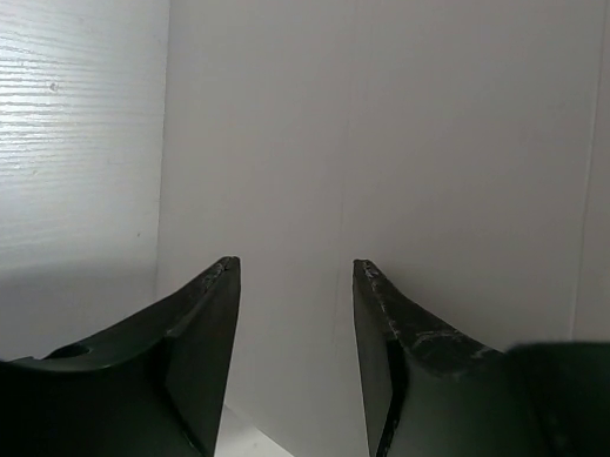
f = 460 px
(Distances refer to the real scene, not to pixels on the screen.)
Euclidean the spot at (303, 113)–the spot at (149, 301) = 6.5 inches
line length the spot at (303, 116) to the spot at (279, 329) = 3.4 inches
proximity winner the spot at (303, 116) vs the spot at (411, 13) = The spot at (411, 13)
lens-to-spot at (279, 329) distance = 7.6 inches
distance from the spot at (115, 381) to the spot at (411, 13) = 5.0 inches
